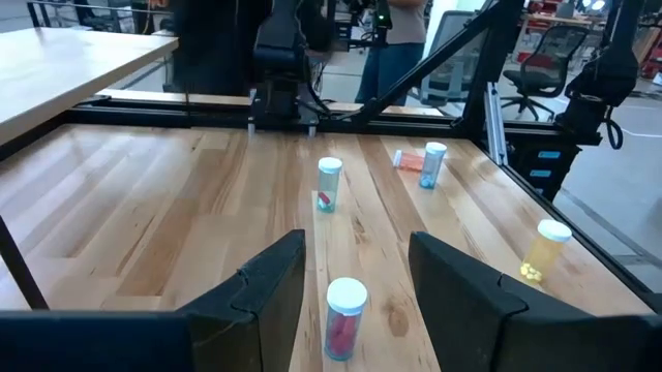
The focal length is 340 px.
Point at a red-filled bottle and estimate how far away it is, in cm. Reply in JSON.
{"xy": [344, 315], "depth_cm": 21.6}
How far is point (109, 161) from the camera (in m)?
0.46
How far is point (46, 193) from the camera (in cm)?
38.4
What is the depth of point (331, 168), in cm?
37.3
